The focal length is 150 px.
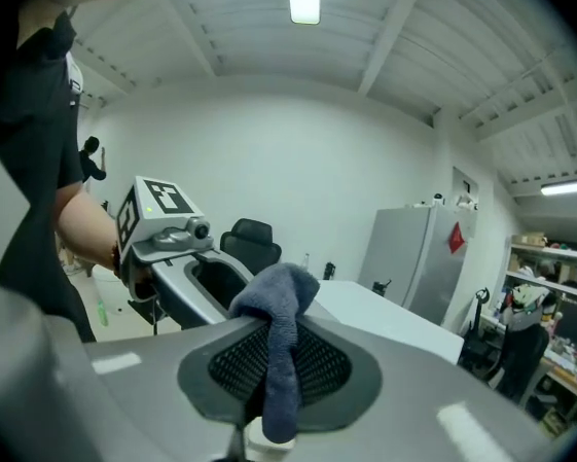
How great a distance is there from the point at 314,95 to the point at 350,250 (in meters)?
1.564

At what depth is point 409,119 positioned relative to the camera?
1238 millimetres

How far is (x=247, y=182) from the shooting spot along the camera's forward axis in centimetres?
133.3

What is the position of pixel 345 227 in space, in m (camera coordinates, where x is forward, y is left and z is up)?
(1.304, -0.490, 0.029)

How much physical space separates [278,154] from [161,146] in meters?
1.380

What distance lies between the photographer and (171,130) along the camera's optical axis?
4.444ft

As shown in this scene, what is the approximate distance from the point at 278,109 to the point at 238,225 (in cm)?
118.3

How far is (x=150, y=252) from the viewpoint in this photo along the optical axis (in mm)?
113

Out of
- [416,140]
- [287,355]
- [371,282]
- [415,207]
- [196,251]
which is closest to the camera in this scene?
[287,355]

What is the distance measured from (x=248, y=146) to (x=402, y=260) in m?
1.522

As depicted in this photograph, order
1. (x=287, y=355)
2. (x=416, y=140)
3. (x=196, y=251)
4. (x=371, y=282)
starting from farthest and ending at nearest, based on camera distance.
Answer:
(x=416, y=140), (x=371, y=282), (x=196, y=251), (x=287, y=355)

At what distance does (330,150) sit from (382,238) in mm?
867

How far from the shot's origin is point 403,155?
125.7cm

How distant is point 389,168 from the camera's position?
4.164 ft

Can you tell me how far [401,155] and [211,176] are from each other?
6.071ft

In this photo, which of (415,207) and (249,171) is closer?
(415,207)

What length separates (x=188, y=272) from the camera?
0.127 metres

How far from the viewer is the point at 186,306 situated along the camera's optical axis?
100 millimetres

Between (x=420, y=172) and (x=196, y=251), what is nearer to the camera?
(x=196, y=251)

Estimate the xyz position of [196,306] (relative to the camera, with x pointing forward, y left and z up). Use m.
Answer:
(0.102, 0.071, -0.057)

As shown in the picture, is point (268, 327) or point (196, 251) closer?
point (268, 327)

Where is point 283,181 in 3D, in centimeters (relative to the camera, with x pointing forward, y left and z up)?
(132.0, 4.4, 42.9)

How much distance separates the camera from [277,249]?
1.282 metres
